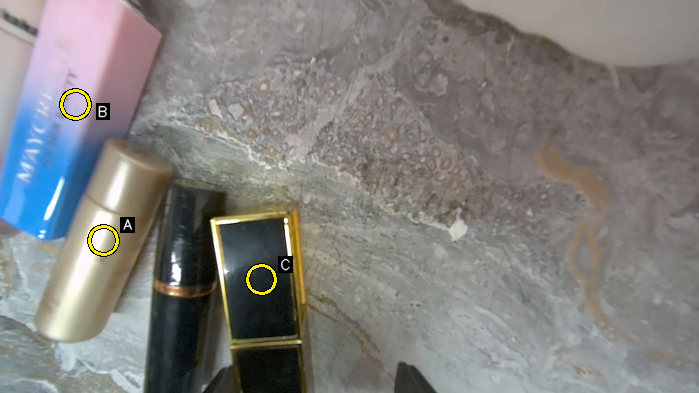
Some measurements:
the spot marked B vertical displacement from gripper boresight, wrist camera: up 8 centimetres
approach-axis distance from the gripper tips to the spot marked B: 2 centimetres
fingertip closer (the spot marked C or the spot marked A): the spot marked C
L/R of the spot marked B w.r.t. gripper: left
